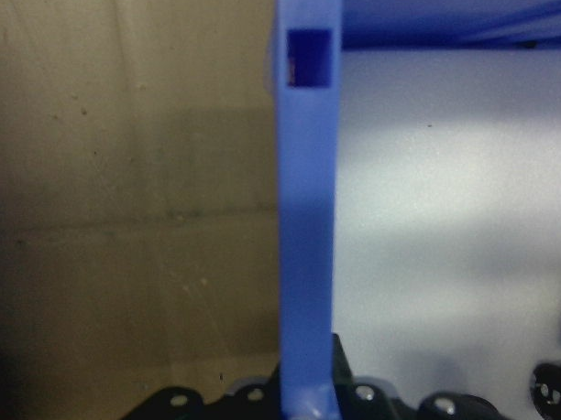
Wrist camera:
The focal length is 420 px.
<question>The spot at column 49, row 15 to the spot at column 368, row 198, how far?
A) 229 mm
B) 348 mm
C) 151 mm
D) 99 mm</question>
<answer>A)</answer>
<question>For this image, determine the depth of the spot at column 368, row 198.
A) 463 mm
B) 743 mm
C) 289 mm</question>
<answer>C)</answer>
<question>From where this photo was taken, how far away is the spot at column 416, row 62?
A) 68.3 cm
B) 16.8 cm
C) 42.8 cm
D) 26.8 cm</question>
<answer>D)</answer>
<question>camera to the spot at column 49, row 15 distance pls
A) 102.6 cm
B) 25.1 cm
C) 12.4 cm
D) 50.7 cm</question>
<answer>B)</answer>
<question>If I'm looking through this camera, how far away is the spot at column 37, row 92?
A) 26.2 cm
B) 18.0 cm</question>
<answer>A)</answer>
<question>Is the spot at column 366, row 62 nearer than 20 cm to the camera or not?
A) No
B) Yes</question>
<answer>A)</answer>
